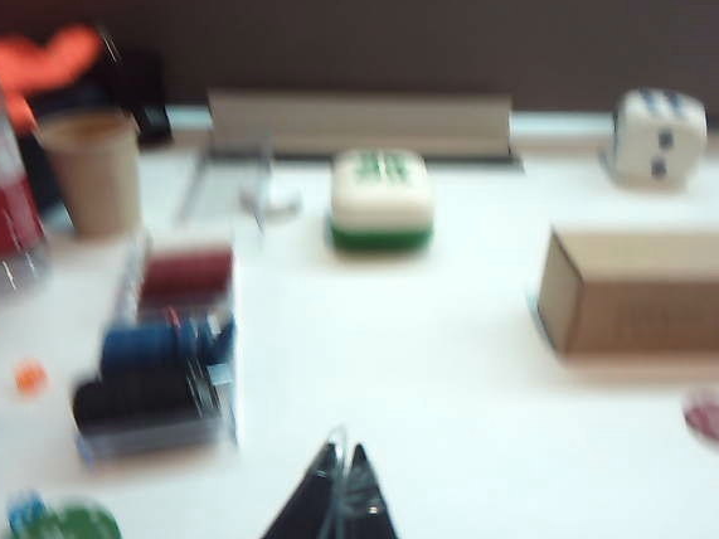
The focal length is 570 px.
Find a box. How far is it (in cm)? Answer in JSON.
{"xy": [620, 292], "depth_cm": 34.7}
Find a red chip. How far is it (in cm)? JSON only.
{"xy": [712, 416], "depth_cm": 33.5}
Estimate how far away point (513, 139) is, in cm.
73.9
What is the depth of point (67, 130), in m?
0.47
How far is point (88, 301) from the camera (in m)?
0.41
